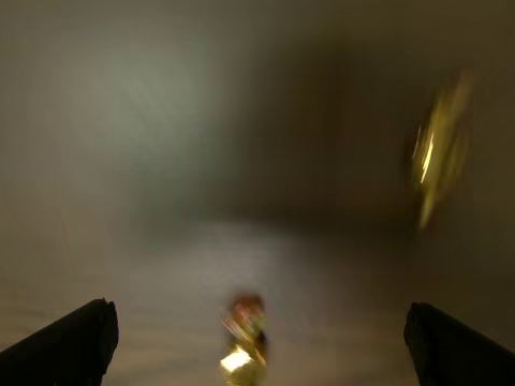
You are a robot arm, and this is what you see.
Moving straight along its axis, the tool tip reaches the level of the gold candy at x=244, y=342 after 4.3 cm.
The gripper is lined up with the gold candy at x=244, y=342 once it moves 1.1 cm left and 6.9 cm down.
